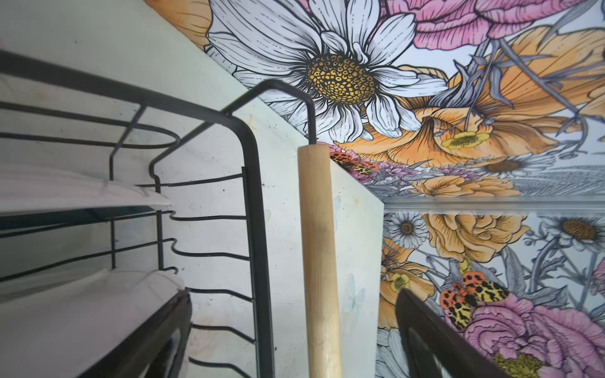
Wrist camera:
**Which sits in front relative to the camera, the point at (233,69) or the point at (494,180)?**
point at (233,69)

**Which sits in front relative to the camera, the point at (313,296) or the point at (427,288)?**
point at (313,296)

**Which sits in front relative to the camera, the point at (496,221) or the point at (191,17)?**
point at (191,17)

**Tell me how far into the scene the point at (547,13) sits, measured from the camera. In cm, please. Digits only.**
19.0

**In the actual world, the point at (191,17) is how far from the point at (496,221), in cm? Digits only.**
80.5

